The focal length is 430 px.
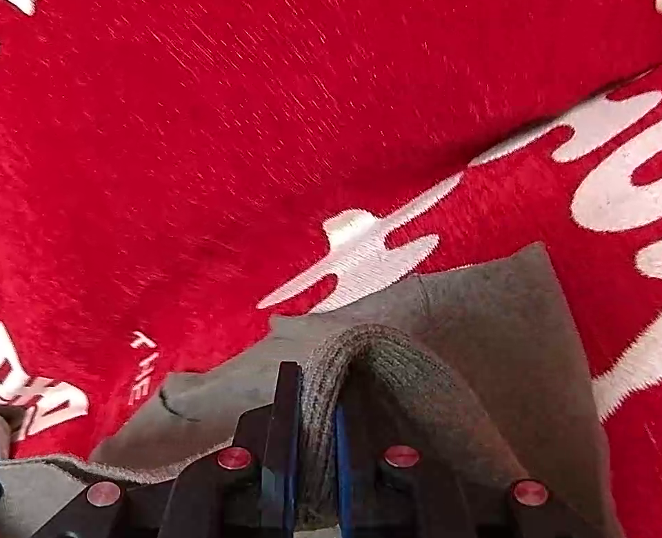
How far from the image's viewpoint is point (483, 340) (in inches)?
7.04

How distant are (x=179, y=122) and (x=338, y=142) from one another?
0.099m

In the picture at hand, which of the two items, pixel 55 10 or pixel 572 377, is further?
pixel 55 10

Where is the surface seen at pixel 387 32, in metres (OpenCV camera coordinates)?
(0.032, -0.127, 0.202)

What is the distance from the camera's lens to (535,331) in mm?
163

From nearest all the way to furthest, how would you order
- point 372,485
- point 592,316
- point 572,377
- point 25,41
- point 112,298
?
1. point 372,485
2. point 572,377
3. point 592,316
4. point 25,41
5. point 112,298

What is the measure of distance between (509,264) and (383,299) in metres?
0.075

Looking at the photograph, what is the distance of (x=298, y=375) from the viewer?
11.5 cm

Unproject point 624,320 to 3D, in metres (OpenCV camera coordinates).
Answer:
(0.130, 0.023, 0.155)

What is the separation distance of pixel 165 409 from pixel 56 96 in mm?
252

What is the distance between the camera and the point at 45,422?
0.504 m

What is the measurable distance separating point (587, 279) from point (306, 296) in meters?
0.190

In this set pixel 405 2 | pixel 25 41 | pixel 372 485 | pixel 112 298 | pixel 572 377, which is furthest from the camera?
pixel 112 298

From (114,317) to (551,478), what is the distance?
1.226 ft

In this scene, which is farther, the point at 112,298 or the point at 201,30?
the point at 112,298

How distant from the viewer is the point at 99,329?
375 mm

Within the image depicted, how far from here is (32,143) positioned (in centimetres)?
26.3

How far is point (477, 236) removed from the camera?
24.1cm

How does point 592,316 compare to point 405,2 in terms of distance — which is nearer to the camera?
point 592,316

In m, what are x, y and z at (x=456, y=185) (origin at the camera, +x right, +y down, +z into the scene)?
(0.087, -0.058, 0.283)

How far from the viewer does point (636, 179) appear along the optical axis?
0.190 m

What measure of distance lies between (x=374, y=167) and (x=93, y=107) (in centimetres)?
19.5

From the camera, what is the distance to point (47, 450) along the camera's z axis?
17.95 inches
